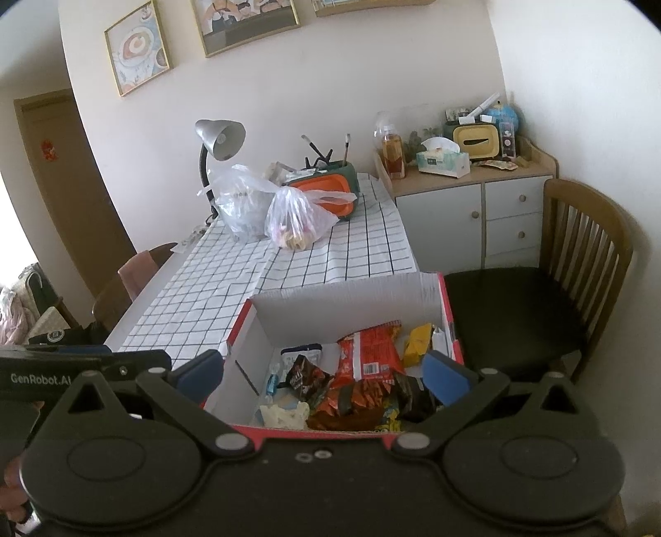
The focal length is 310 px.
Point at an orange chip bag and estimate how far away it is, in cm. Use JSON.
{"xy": [368, 353], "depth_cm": 39.5}
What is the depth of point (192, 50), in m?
0.862
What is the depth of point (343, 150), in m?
1.088
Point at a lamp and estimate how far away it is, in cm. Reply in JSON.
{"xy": [223, 136], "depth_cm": 82.8}
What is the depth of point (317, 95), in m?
0.983
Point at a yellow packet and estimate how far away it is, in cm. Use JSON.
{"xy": [418, 342], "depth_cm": 37.7}
